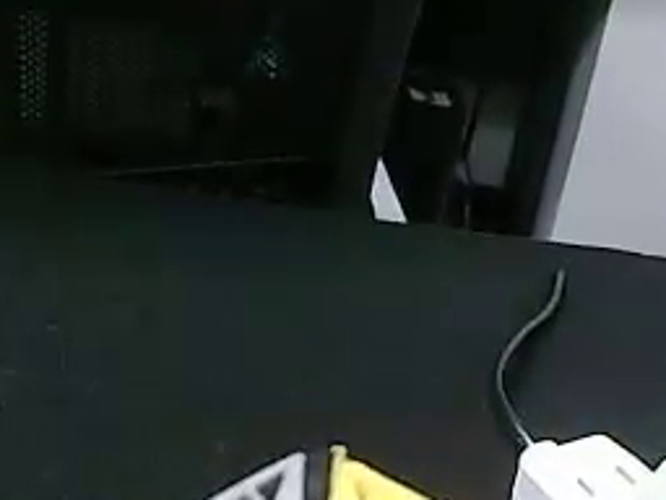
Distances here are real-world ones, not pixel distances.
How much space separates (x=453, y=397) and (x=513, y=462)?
2.9 cm

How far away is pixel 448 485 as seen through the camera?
0.289 meters

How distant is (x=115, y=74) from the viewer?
59.6 centimetres

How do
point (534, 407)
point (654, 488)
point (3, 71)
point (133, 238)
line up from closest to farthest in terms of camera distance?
1. point (654, 488)
2. point (534, 407)
3. point (133, 238)
4. point (3, 71)

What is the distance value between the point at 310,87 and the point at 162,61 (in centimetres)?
7.5

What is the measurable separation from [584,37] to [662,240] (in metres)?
0.386

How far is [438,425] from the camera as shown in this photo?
311 millimetres

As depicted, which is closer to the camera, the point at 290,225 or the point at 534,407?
the point at 534,407

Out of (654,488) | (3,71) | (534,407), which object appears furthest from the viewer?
(3,71)

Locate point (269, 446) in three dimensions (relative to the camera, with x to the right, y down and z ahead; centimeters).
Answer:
(-1.6, 4.9, 29.2)

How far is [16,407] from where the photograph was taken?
29.2cm

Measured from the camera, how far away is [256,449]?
0.952ft

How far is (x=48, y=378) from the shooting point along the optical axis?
1.001ft

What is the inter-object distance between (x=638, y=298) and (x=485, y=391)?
93 millimetres

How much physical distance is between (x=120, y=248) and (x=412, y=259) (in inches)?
3.80

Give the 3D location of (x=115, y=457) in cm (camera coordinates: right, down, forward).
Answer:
(-5.1, 4.9, 28.1)

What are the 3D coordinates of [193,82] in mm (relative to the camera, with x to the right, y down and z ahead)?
(-70, -85, 600)

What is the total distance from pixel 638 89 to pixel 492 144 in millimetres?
278

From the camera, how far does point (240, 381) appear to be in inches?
12.45

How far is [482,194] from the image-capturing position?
216.1cm

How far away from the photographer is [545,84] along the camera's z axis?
80.37 inches

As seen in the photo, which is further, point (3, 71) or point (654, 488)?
point (3, 71)
